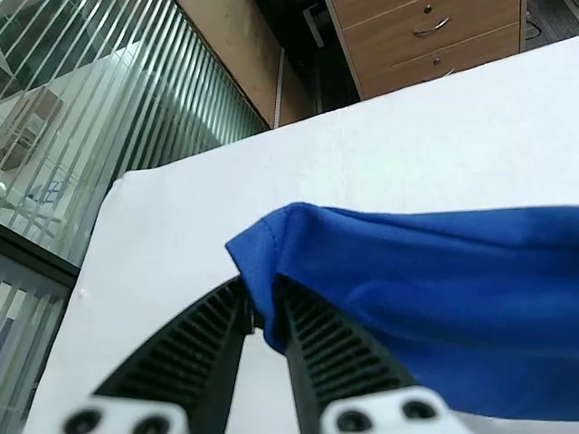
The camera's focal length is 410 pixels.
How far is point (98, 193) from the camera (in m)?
0.750
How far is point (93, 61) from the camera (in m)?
0.816
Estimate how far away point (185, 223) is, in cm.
56.8
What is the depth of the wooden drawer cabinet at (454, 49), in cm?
117.7
